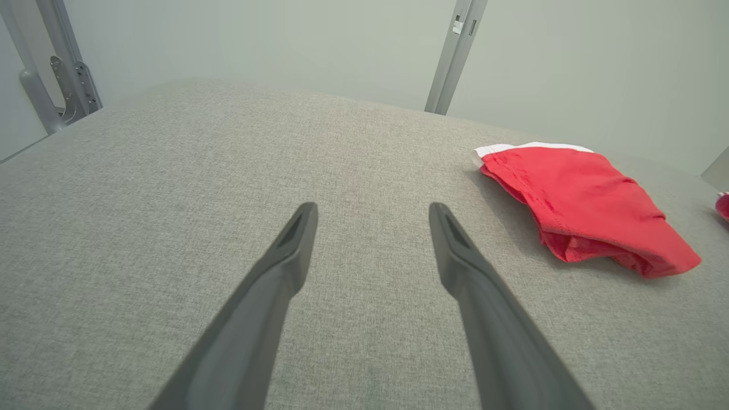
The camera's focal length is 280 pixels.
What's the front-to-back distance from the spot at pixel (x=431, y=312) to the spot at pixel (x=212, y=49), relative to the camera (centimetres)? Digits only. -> 53.5
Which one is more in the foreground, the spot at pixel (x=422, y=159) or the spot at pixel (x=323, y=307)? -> spot at pixel (x=323, y=307)
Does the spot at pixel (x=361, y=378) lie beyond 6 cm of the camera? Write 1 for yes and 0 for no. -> 1
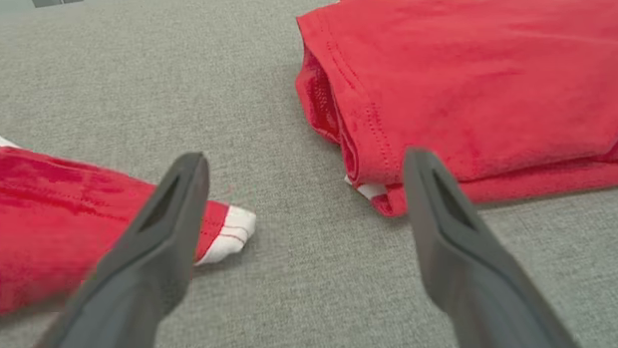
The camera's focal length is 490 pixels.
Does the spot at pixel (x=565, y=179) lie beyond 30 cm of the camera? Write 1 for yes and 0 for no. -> 0
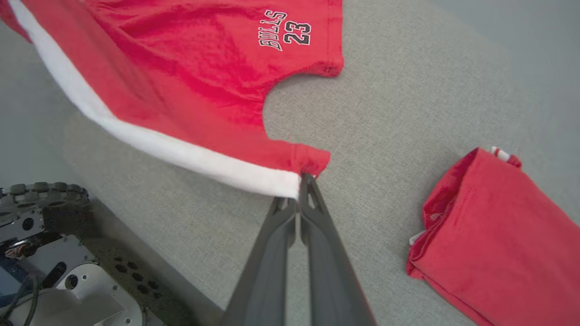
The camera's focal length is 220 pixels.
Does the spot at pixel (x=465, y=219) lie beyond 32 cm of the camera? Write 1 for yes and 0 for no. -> 0
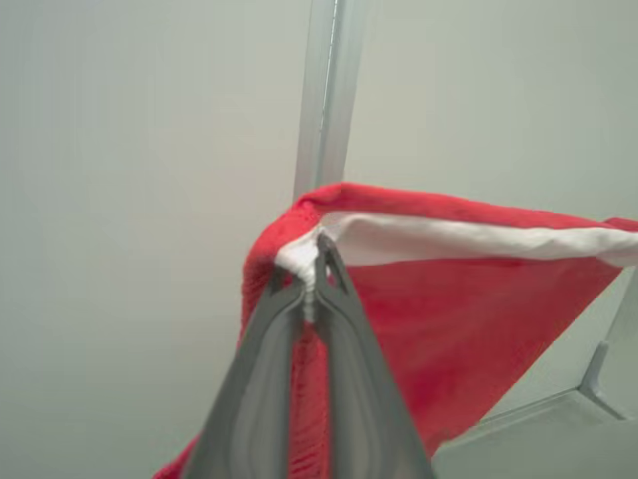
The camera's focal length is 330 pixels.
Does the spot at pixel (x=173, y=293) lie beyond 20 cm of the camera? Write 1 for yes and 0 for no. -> 1
